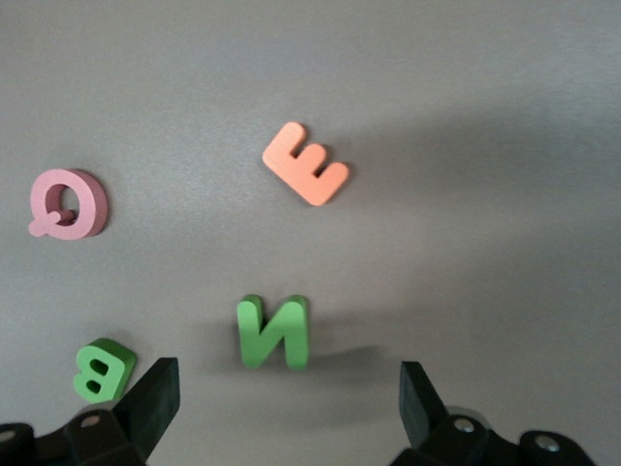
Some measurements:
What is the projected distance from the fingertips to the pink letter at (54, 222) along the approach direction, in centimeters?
Something like 1.0 centimeters.

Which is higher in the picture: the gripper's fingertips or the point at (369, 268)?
In the picture, the point at (369, 268) appears higher than the gripper's fingertips.

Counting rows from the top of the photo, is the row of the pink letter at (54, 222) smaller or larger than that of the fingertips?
The row number is smaller for the pink letter at (54, 222).

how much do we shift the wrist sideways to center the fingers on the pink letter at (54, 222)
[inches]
Something like 4.2 inches left.

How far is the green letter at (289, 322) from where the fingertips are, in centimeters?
About 2.6 centimeters from the green letter at (289, 322).

